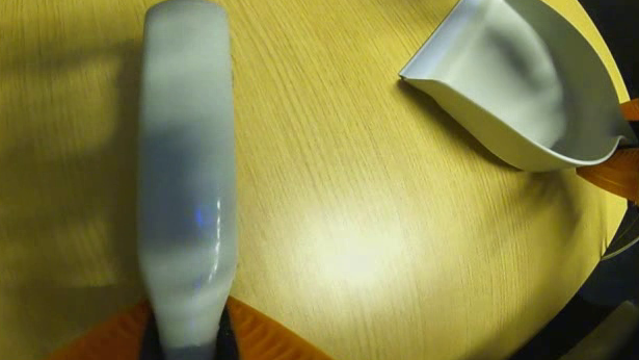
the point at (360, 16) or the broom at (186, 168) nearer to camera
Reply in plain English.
The broom at (186, 168) is nearer the lens.
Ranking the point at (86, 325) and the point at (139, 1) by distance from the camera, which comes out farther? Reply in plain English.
It would be the point at (139, 1).
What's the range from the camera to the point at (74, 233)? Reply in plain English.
I'd say 13.6 cm.
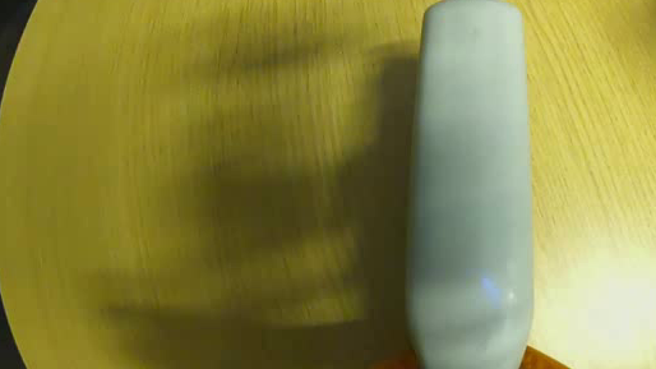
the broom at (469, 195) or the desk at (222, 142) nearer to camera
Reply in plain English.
The broom is nearer the lens.
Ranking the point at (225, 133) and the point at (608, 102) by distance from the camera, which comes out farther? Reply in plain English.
It would be the point at (225, 133).
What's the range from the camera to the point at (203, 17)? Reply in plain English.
I'd say 23.8 cm.
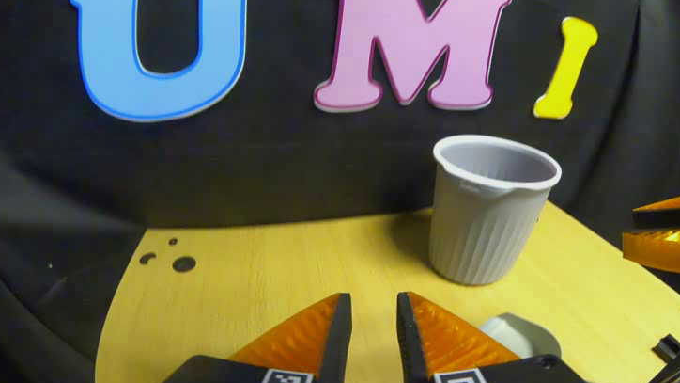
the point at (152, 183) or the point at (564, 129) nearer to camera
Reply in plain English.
The point at (152, 183) is nearer the lens.
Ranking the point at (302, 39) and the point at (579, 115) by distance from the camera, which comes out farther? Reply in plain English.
It would be the point at (579, 115).
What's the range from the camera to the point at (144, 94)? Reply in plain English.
I'd say 30.0 cm.
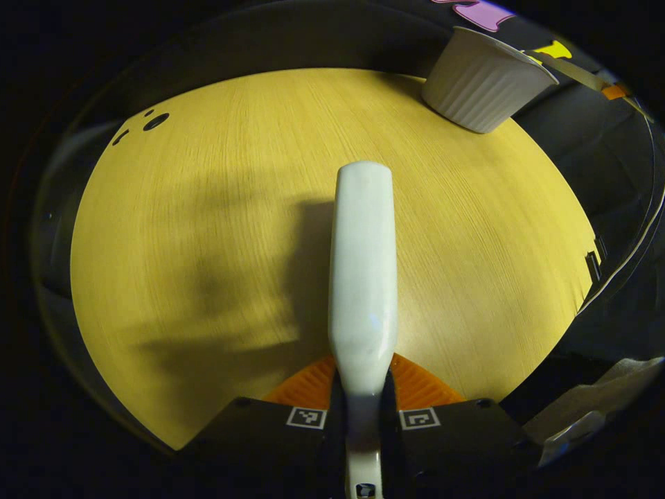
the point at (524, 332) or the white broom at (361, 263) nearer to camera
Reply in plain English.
The white broom at (361, 263) is nearer the lens.
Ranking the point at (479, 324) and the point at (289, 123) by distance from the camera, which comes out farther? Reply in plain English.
It would be the point at (289, 123).
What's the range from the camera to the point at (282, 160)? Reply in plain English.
I'd say 22.0 cm.
